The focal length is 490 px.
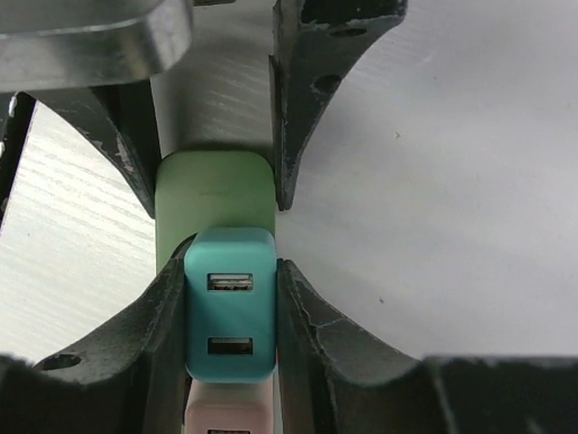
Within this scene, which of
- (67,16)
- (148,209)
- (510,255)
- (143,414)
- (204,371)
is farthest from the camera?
(510,255)

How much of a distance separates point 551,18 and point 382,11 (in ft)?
0.46

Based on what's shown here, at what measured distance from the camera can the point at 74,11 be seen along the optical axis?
4.2 centimetres

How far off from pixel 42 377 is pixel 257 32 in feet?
0.60

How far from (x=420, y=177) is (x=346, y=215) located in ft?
0.11

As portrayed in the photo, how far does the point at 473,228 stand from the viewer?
212 mm

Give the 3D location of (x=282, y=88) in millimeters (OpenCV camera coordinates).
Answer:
(-2, -36, 137)

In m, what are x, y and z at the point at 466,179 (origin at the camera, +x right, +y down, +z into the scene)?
(0.072, -0.016, 0.209)

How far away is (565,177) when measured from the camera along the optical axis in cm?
20.9

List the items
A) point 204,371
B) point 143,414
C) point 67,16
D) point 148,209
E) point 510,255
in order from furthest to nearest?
point 510,255 > point 148,209 > point 204,371 > point 143,414 > point 67,16

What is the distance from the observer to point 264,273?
0.13 m

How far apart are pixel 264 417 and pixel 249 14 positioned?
6.03 inches

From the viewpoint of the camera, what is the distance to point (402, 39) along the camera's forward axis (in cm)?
20.1

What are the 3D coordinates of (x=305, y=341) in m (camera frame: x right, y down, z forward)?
(0.003, 0.022, 0.085)

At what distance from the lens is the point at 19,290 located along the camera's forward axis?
215 millimetres

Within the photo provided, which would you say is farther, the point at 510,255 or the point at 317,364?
the point at 510,255

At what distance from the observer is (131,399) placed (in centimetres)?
6.1

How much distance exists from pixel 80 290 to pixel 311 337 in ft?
0.54

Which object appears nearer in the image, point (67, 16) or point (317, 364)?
point (67, 16)

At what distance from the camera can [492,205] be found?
0.21 m

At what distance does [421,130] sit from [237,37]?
3.35 inches

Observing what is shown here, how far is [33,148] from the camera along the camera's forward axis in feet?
0.67
